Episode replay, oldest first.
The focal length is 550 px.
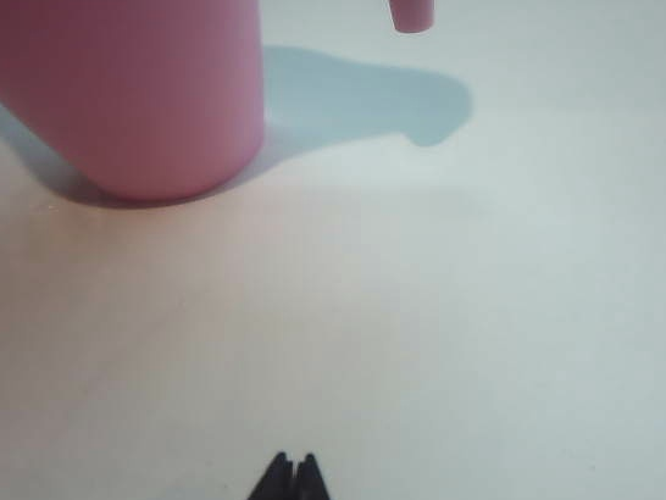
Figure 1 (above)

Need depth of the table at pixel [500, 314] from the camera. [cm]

I'd say 15.8 cm.

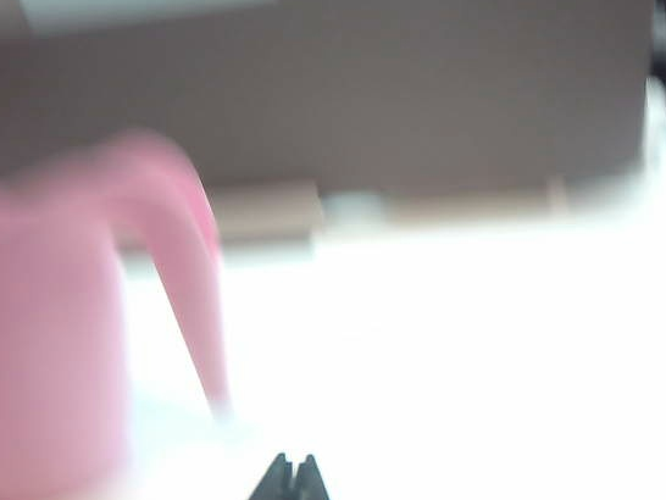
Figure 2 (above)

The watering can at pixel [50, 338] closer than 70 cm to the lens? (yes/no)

yes

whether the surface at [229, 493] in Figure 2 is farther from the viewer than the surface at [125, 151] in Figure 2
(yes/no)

no

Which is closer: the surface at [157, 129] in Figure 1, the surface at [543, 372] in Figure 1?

The surface at [543, 372] in Figure 1 is nearer.

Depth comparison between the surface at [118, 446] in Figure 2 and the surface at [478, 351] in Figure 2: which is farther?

I'd go with the surface at [478, 351] in Figure 2.

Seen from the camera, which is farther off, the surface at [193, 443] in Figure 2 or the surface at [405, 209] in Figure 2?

Farther: the surface at [405, 209] in Figure 2

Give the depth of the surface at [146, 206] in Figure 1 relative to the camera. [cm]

23.6 cm from the camera.

